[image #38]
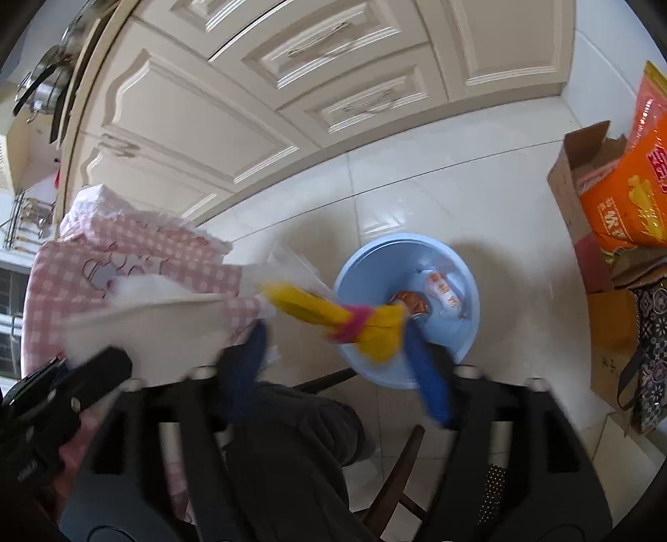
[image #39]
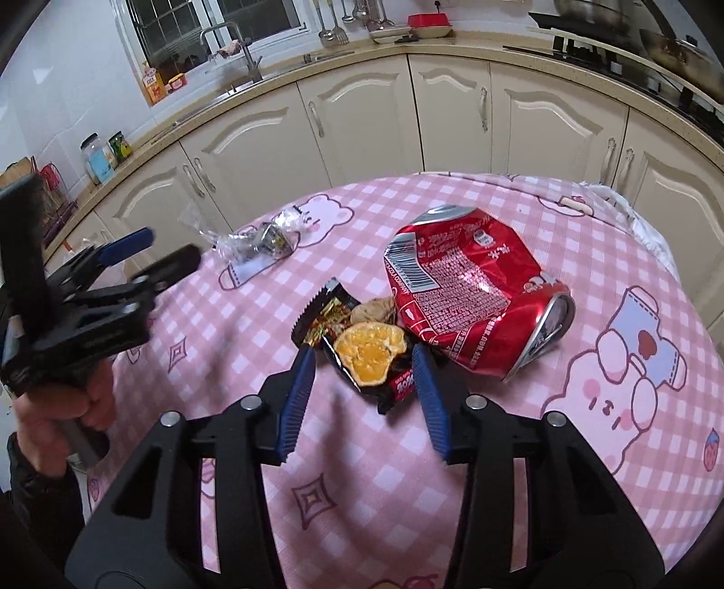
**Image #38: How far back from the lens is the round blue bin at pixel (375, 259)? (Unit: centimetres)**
47.6 cm.

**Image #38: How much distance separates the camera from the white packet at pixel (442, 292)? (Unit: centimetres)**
54.8 cm.

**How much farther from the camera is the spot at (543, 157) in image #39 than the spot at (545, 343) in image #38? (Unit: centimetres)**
12.7 cm.

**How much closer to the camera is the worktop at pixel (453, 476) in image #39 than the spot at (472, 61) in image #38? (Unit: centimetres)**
30.5 cm.

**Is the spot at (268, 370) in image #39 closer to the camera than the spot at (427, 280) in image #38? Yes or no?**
Yes.

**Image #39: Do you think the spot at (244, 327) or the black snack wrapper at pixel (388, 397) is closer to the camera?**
The black snack wrapper at pixel (388, 397).

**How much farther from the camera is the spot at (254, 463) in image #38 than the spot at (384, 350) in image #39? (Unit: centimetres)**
5.0 cm.

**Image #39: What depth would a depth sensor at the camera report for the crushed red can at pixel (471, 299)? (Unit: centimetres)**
12.7 cm.

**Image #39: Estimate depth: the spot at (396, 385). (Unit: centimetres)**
12.0 cm.

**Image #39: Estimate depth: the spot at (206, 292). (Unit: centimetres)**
22.8 cm.

